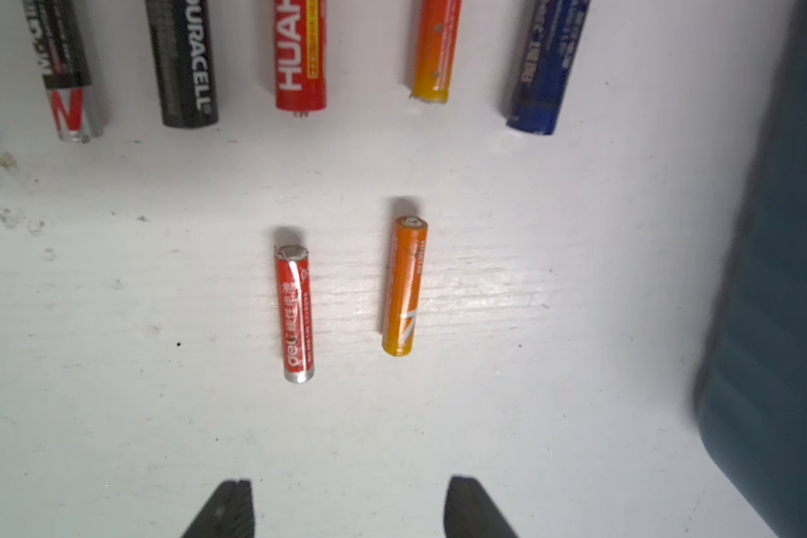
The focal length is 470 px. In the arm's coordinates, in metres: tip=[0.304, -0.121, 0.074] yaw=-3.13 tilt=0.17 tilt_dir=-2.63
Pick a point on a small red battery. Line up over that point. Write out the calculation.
Small red battery: at (296, 312)
Where the gripper would land: (326, 321)
Error right in the image ~ -0.010 m
Error up in the image ~ 0.010 m
Image right, in the arm's axes = (cos(yaw), sin(yaw)) = (cos(-3.13), sin(-3.13)) = (-1.000, -0.012)
Image up, in the arm's axes = (-sin(yaw), cos(yaw)) = (0.012, -1.000)
Move = error right * image right + error up * image up = -0.010 * (-1.000, -0.012) + 0.010 * (0.012, -1.000) = (0.010, -0.010) m
Goal = tip + move = (0.304, -0.121) + (0.010, -0.010) = (0.314, -0.131) m
Length of the move = sqrt(0.010**2 + (-0.010)**2) = 0.014 m
Lined up before the move (within 0.02 m)? 0.014 < 0.02, so yes
